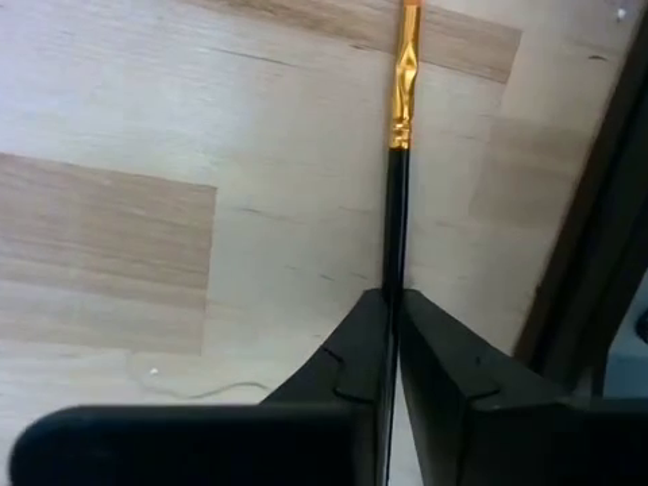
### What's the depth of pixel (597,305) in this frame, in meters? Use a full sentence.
The depth of pixel (597,305) is 0.093 metres.

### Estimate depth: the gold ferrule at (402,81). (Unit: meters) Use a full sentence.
The camera is separated from the gold ferrule at (402,81) by 0.089 metres.

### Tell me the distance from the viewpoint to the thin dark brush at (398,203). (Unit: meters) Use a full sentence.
Along the camera's viewing axis, the thin dark brush at (398,203) is 0.098 metres out.

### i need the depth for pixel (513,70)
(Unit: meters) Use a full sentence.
The camera depth at pixel (513,70) is 0.094 metres.

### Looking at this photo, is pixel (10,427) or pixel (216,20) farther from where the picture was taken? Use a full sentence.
Depth comparison of pixel (10,427) and pixel (216,20): the farther is pixel (10,427).

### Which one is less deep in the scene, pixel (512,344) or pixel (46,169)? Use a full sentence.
Of pixel (512,344) and pixel (46,169), the shallower in depth is pixel (46,169).

